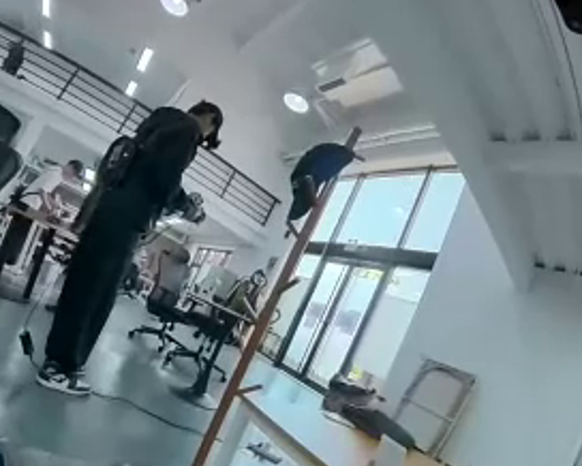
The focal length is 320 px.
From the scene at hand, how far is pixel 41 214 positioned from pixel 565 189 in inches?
170.43

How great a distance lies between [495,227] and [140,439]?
121.93 inches

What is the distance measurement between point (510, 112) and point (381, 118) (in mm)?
4321

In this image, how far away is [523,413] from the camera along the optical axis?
244.7 centimetres

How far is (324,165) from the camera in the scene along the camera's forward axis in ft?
3.310

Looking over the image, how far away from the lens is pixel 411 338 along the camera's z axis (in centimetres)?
388.5

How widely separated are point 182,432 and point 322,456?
1.036 m

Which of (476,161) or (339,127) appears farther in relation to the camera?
(339,127)

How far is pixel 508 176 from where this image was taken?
2379mm

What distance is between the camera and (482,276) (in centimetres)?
364.1

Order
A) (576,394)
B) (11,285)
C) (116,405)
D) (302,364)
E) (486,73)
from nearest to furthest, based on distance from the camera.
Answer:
(116,405) < (486,73) < (576,394) < (11,285) < (302,364)

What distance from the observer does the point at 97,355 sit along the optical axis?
204.0cm

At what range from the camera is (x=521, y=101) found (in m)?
1.820

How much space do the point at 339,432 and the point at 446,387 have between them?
2.708 meters

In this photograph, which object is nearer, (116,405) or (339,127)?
(116,405)

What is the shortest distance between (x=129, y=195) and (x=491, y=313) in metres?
3.733

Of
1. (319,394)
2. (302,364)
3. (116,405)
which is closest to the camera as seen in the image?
(116,405)

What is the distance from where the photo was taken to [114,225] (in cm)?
143.0

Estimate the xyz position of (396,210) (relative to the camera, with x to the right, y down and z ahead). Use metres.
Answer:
(1.833, -0.440, 5.629)

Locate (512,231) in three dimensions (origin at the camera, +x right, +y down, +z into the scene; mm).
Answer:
(1993, -109, 2652)

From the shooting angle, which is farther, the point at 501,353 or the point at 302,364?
the point at 302,364

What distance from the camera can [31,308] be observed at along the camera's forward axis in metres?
2.335

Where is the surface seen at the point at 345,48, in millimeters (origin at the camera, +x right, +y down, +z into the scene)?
(808, -2915, 4989)
